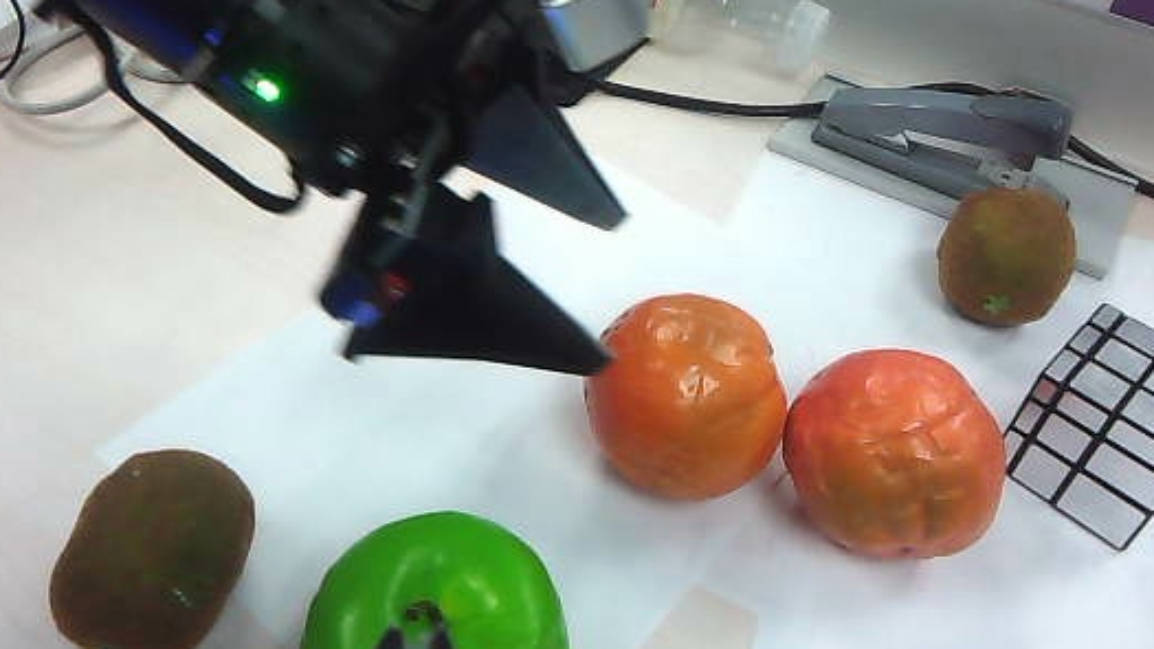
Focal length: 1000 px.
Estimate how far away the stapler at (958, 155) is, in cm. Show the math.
Physical size ~ 6.4 cm
Endpoints: (937, 212), (982, 96)
Size in pixels = sqrt((982 - 937)**2 + (212 - 96)**2) = 124 px
Distance = focal length * physical size / size in pixels = 1000 * 6.4 / 124 = 51.6 cm
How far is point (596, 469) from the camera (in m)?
0.404
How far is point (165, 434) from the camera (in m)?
0.407
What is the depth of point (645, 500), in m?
0.395
